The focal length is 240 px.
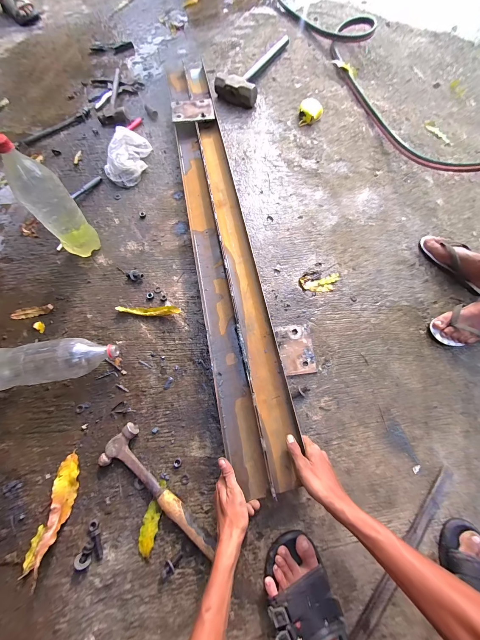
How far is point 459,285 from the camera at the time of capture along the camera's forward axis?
29.65 inches

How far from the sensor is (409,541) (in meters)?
0.502

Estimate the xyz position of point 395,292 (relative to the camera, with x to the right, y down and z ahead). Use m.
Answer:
(0.462, -0.081, 0.719)

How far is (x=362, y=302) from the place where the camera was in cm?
69.6

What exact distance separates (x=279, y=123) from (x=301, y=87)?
236 millimetres

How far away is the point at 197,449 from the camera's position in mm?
535

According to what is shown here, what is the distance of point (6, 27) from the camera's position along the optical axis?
113.2 centimetres

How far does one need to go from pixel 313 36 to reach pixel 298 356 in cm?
140.2

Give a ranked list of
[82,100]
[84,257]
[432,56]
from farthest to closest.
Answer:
[432,56], [82,100], [84,257]

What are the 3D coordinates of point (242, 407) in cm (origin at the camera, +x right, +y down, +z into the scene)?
(0.5, 18.7, 52.2)

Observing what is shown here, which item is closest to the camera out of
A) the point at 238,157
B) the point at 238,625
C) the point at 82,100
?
the point at 238,625

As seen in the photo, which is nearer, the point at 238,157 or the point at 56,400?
the point at 56,400

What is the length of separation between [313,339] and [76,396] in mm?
598

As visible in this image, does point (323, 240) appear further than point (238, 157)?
No

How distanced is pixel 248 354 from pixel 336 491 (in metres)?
0.295

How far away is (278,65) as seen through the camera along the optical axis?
38.44 inches

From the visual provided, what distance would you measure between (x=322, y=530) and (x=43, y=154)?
1.361 m

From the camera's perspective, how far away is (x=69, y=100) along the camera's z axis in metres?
0.946

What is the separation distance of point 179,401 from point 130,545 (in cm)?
27.9

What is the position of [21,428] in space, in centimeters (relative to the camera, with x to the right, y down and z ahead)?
(-49.6, 24.6, 55.2)

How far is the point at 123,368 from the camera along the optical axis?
0.597m

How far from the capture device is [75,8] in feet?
3.851

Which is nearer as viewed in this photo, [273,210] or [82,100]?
[273,210]
